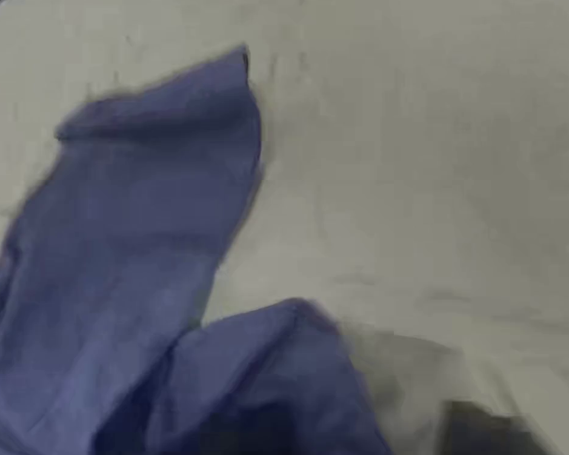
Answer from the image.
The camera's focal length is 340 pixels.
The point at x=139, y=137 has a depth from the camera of 164 mm.
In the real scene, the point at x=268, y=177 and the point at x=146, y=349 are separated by 83 mm, point to point.
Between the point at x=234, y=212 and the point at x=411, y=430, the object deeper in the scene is the point at x=234, y=212.
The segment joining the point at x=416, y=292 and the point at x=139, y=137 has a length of 148 mm.
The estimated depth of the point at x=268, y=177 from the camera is 147 mm.
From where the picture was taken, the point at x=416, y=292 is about 113 mm away.
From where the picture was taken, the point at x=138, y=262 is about 139 mm away.
